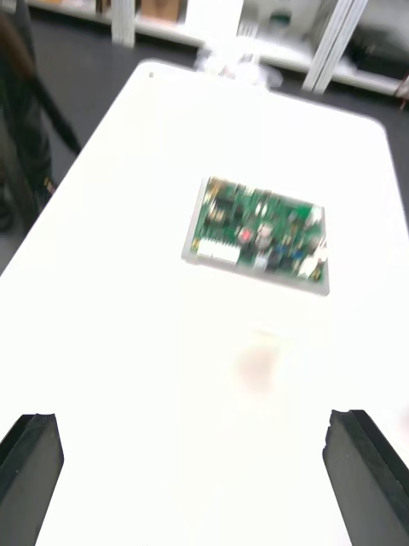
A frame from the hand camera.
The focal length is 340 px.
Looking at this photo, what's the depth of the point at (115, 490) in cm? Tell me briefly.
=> 38.8 cm or so.
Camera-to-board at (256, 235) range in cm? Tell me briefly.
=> Roughly 45.3 cm from the viewpoint.
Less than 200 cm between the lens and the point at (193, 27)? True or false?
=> false
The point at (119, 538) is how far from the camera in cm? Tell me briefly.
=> Its depth is about 36.5 cm.
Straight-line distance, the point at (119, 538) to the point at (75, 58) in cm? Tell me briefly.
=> Straight line: 262.9 cm.
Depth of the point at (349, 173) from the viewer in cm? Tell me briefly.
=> Around 81.4 cm.
